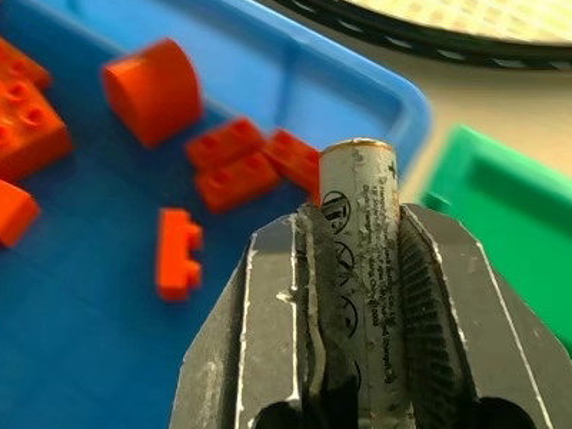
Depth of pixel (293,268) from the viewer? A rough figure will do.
7 cm

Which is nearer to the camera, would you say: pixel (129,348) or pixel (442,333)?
pixel (442,333)

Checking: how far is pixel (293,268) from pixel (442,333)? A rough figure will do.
2 cm

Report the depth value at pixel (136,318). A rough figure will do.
21 cm

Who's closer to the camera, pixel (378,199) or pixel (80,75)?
pixel (378,199)

